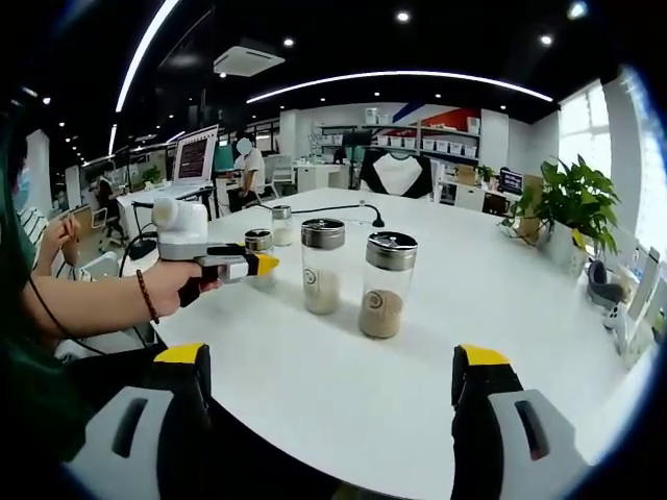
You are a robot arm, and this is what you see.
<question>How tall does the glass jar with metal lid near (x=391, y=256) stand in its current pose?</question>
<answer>12.1 cm</answer>
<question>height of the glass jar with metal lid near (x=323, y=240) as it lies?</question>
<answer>12.1 cm</answer>
